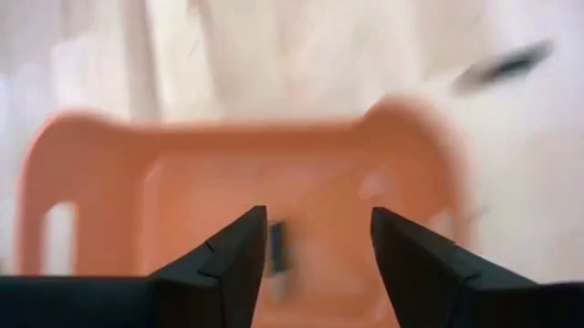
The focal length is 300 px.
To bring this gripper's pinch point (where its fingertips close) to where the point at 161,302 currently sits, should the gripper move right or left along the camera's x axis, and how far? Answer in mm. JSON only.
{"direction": "left", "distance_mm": 27}

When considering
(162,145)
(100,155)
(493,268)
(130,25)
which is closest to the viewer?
(493,268)

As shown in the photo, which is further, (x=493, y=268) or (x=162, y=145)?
(x=162, y=145)

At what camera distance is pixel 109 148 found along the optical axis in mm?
178

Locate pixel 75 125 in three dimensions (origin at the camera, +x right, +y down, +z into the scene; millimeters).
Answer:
(-115, -21, 154)

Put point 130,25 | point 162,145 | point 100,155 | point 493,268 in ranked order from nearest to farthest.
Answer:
point 493,268 < point 100,155 < point 162,145 < point 130,25

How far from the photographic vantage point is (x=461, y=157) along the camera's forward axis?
0.187m

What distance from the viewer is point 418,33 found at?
20.0 cm

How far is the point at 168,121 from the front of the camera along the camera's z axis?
0.225 m

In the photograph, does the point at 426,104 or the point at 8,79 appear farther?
the point at 8,79

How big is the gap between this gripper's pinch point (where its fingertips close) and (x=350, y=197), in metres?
0.090

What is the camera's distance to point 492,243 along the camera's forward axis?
0.179m

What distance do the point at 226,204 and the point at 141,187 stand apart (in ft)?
0.216

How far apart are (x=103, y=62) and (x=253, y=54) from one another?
0.419ft

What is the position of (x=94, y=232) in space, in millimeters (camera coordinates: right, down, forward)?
(-123, 42, 181)

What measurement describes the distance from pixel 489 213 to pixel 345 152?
96 mm

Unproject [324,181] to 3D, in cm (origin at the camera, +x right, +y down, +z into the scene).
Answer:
(2.0, 1.1, 19.9)

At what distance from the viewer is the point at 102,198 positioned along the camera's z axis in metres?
0.187

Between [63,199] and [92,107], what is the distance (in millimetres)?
106

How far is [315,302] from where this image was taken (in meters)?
0.189

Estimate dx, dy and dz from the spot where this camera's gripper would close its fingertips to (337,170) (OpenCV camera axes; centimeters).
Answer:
(1.8, -1.5, 8.9)

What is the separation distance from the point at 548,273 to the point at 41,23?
0.422 meters

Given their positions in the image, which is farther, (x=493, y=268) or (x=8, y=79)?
(x=8, y=79)

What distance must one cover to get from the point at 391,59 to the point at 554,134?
110 millimetres

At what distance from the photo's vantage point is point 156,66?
0.759 ft

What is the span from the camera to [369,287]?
18.4cm

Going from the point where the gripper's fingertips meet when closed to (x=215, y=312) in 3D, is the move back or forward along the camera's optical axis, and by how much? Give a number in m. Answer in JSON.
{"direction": "back", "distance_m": 0.053}
